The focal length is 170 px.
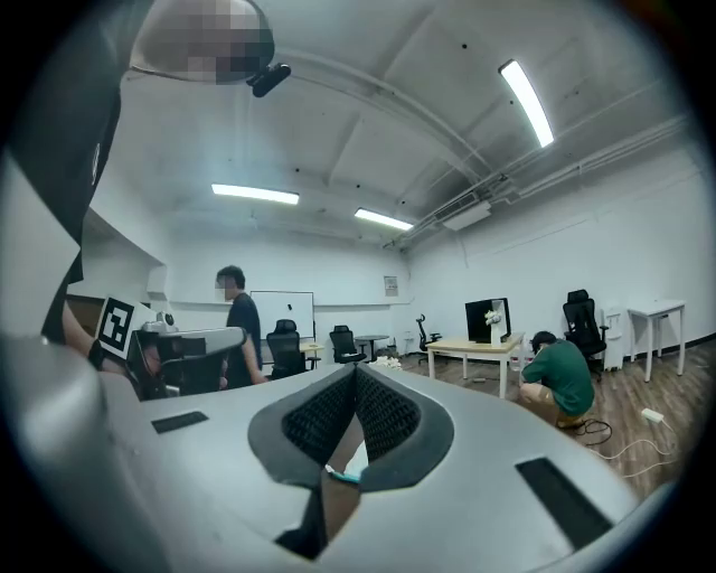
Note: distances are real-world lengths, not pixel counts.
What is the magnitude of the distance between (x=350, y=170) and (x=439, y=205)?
2182mm

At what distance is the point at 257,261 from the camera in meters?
3.172

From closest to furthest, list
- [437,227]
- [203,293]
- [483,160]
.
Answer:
1. [483,160]
2. [203,293]
3. [437,227]

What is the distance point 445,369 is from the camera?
2843 mm

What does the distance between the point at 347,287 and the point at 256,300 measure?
1.972 m

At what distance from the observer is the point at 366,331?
12.989 ft

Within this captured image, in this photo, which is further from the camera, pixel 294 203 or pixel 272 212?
pixel 272 212

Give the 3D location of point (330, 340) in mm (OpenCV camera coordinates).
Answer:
(-584, 1256, 3541)

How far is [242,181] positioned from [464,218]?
4148mm

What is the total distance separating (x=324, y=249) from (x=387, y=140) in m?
2.561

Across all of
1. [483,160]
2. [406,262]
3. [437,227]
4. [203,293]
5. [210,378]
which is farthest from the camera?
[406,262]

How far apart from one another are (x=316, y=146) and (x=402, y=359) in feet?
15.269

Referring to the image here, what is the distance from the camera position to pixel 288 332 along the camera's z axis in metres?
2.325

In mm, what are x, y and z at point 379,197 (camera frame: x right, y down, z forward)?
(458, -1750, 3216)

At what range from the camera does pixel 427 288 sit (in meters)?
4.219

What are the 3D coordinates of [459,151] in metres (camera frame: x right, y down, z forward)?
(1.628, -2.105, 2.048)

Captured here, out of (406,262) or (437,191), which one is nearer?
(437,191)

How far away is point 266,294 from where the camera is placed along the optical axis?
299.9 centimetres

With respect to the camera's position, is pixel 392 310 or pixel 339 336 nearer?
pixel 339 336

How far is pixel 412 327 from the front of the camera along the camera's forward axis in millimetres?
4523

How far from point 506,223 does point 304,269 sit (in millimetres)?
4207

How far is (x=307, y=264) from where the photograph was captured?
142.65 inches

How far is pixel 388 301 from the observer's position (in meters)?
4.382
